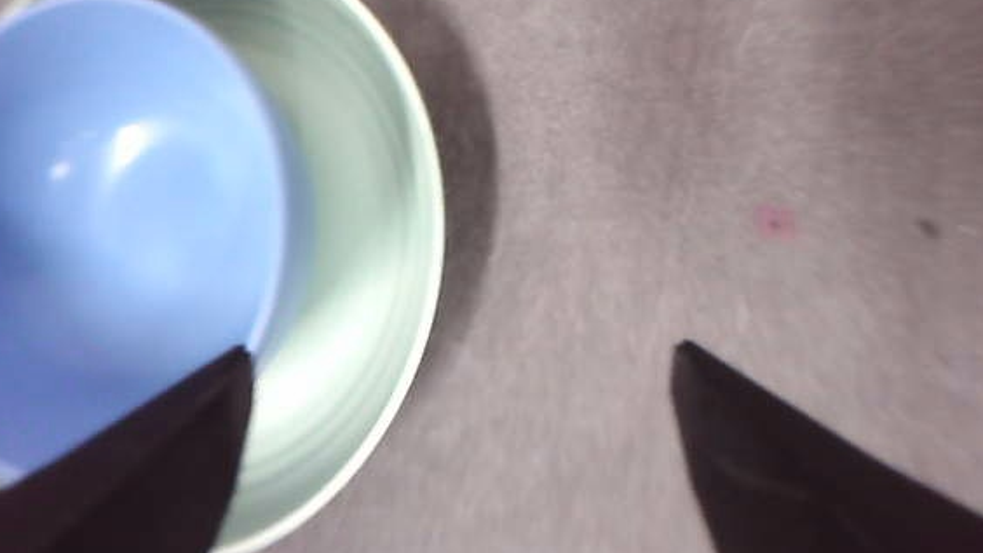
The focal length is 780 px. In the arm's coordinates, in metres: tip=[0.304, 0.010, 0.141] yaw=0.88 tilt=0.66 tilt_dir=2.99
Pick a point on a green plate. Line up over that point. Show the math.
Green plate: pixel (344, 349)
Going straight down, the gripper lands at: (606, 350)
Gap right in the image ≈ -0.081 m
Gap up in the image ≈ -0.002 m
Image right, in the arm's axes = (cos(yaw), sin(yaw)) = (cos(0.88), sin(0.88)) = (0.637, 0.771)
Image up, in the arm's axes = (-sin(yaw), cos(yaw)) = (-0.771, 0.637)
Move = gap right × image right + gap up × image up = -0.081 × (0.637, 0.771) + (-0.002) × (-0.771, 0.637) = (-0.050, -0.064) m
Goal = tip + move = (0.304, 0.010) + (-0.050, -0.064) = (0.254, -0.054) m
Distance to move = √((-0.050)² + (-0.064)²) = 0.081 m
Lined up before moving (within 0.02 m)? 0.081 ≥ 0.02, so no
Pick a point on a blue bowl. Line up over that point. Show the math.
Blue bowl: pixel (91, 217)
Going straight down, the gripper lands at: (606, 350)
Gap right in the image ≈ -0.182 m
Gap up in the image ≈ 0.043 m
Image right, in the arm's axes = (cos(yaw), sin(yaw)) = (cos(0.88), sin(0.88)) = (0.637, 0.771)
Image up, in the arm's axes = (-sin(yaw), cos(yaw)) = (-0.771, 0.637)
Move = gap right × image right + gap up × image up = -0.182 × (0.637, 0.771) + 0.043 × (-0.771, 0.637) = (-0.149, -0.113) m
Goal = tip + move = (0.304, 0.010) + (-0.149, -0.113) = (0.155, -0.103) m
Distance to move = √((-0.149)² + (-0.113)²) = 0.187 m
Lined up before moving (within 0.02 m)? 0.187 ≥ 0.02, so no
